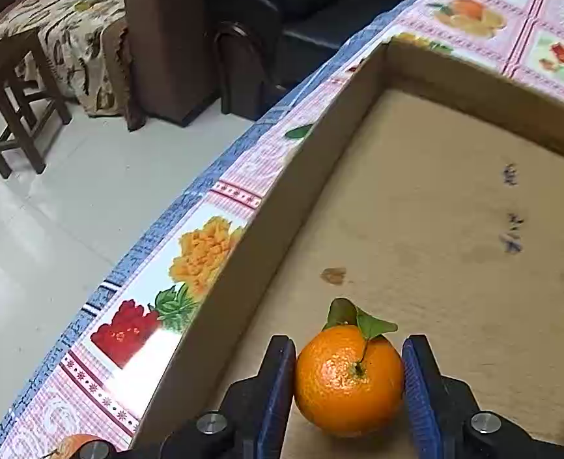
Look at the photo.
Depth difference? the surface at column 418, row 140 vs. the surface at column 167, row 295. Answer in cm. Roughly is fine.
5 centimetres
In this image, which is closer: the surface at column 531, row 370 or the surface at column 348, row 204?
the surface at column 531, row 370
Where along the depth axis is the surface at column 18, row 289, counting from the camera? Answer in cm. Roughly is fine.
111 centimetres
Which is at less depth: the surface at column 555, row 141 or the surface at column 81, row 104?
the surface at column 555, row 141
